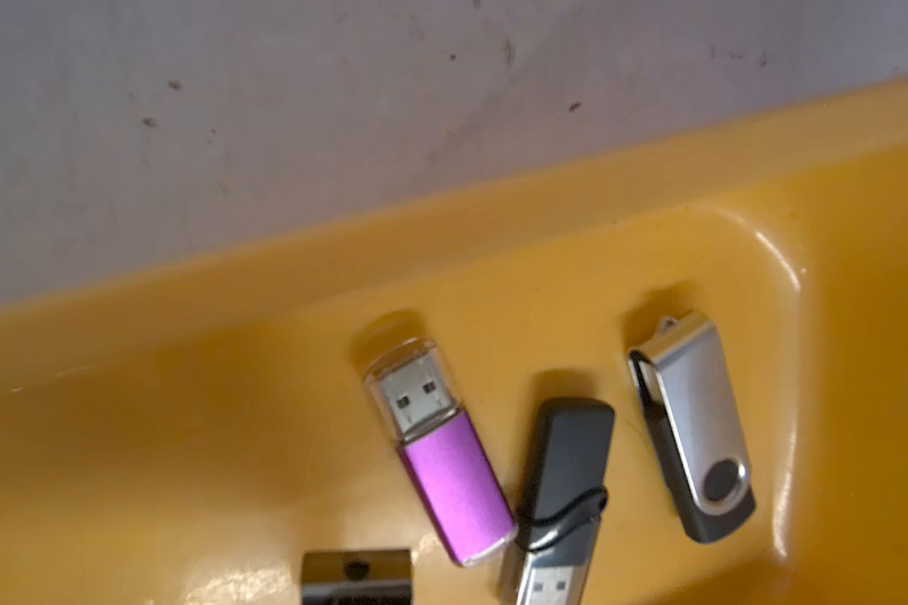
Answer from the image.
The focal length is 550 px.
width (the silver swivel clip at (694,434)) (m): 0.021
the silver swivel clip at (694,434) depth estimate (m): 0.127
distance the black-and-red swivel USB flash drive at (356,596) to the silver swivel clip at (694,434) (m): 0.092
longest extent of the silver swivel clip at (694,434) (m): 0.056
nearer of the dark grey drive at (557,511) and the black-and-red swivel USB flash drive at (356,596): black-and-red swivel USB flash drive
